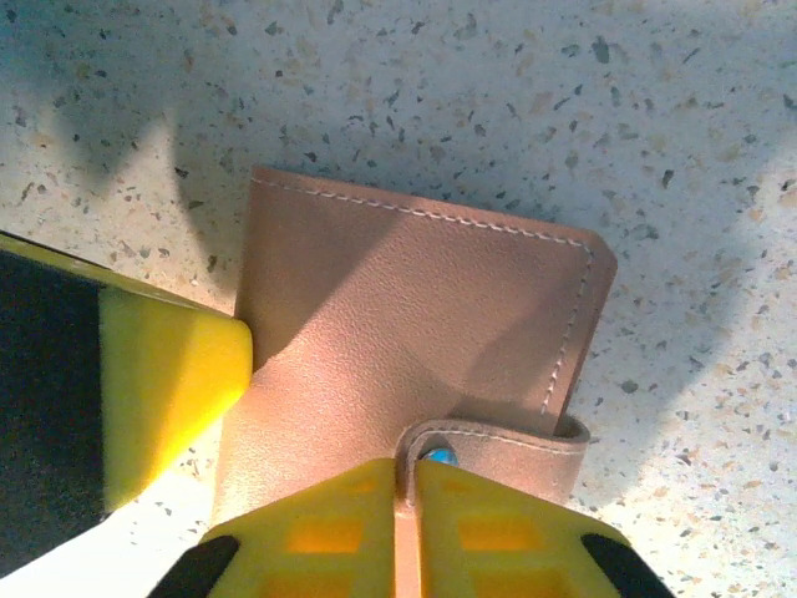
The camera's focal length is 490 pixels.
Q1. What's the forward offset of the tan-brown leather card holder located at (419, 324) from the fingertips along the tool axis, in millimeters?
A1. 18 millimeters

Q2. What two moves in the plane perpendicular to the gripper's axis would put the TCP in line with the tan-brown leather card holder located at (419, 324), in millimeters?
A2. right 2 millimeters, up 25 millimeters

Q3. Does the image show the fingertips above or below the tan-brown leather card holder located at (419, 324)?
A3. below

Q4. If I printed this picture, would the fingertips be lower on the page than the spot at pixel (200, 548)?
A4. no

